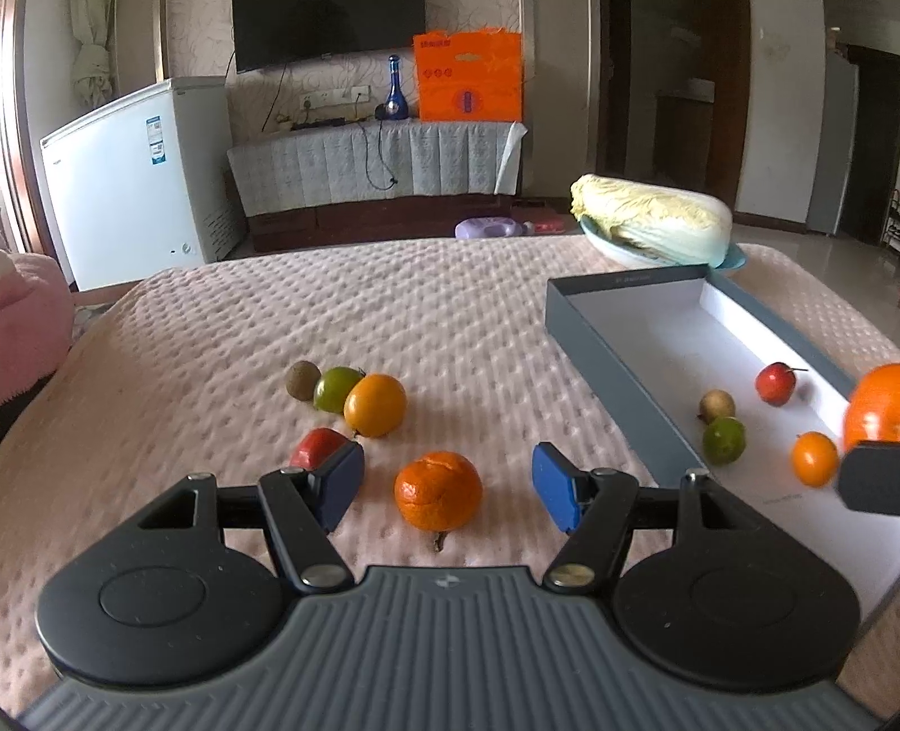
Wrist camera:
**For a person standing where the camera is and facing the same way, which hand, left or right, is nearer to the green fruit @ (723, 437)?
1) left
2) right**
2) right

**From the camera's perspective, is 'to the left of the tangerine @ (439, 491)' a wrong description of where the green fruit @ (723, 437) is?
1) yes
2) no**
1) yes

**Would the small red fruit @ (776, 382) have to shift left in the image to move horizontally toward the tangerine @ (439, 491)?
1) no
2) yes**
2) yes

